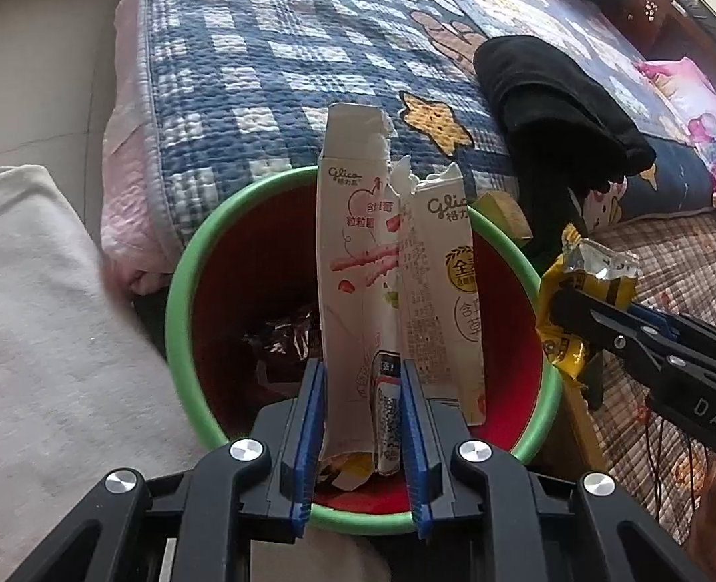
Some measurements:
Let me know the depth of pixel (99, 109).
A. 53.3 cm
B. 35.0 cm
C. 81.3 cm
C.

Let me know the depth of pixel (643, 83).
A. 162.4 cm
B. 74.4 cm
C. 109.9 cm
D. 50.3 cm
C.

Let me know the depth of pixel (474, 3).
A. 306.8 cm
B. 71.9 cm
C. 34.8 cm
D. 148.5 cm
B.

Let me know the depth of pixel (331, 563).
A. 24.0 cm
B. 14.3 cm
A.

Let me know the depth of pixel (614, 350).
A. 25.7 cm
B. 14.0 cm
B.

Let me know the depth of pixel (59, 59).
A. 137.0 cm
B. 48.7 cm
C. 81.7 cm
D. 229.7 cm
C.

